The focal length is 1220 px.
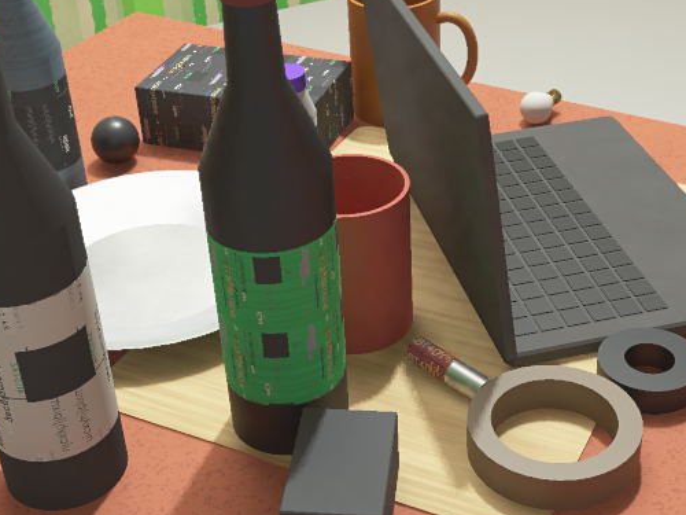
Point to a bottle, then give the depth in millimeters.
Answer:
(270, 225), 661 millimeters

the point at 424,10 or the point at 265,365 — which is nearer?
the point at 265,365

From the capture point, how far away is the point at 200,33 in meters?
1.320

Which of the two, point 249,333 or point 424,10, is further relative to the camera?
point 424,10

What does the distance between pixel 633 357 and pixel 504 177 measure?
24.3 centimetres

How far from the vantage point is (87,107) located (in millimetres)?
1182

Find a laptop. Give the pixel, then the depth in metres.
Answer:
[559, 208], 0.954 metres

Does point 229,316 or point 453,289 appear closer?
point 229,316

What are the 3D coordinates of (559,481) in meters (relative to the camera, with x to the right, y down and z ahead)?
(0.122, 0.127, 0.690)

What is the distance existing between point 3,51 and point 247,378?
0.372 m

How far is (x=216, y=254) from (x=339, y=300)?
8.2cm

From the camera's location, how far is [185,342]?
33.69 inches

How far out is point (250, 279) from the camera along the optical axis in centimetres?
68.3

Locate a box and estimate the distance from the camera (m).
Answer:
(340, 490), 0.663 m

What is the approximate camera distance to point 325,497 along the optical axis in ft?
2.163

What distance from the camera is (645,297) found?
0.850 meters

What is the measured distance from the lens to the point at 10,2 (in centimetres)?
92.5

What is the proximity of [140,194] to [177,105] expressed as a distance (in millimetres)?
113

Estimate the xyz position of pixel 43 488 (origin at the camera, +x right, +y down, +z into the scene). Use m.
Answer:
(-0.177, 0.136, 0.717)

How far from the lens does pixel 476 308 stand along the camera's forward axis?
0.856 meters
